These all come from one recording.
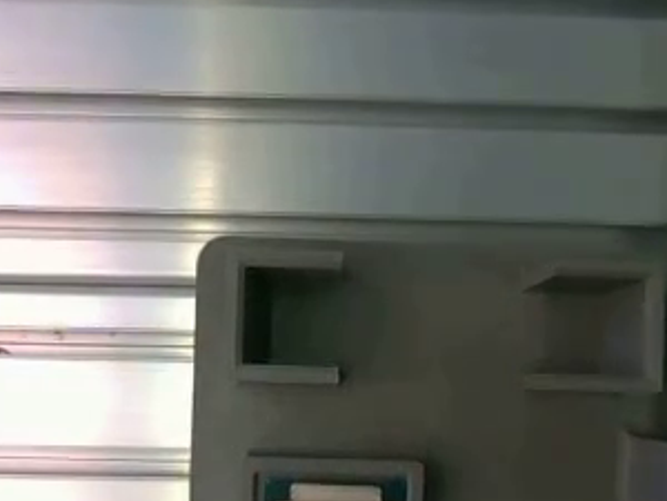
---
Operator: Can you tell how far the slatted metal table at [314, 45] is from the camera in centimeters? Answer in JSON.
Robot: {"value_cm": 30.7}
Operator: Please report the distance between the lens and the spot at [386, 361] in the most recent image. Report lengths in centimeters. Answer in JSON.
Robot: {"value_cm": 28.6}
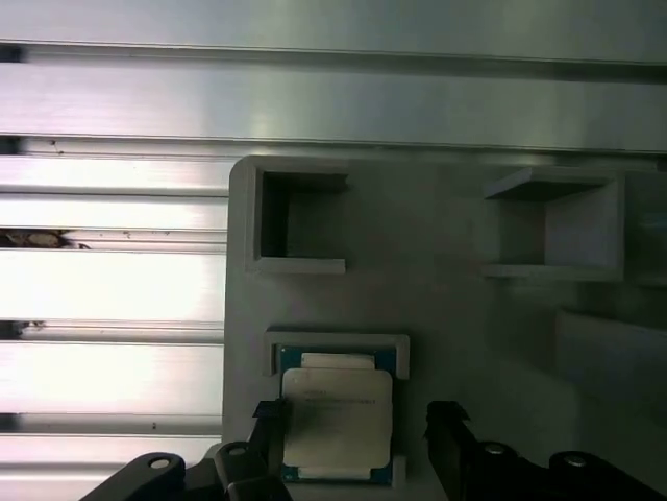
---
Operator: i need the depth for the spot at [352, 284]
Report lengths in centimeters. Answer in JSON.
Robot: {"value_cm": 17.2}
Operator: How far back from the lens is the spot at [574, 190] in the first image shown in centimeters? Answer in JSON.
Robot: {"value_cm": 30.0}
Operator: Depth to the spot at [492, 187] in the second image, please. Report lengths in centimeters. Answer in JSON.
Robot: {"value_cm": 16.6}
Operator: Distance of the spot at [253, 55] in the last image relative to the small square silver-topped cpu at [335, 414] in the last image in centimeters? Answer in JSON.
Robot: {"value_cm": 15.3}
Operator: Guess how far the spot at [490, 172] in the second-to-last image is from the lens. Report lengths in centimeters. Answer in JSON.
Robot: {"value_cm": 30.1}
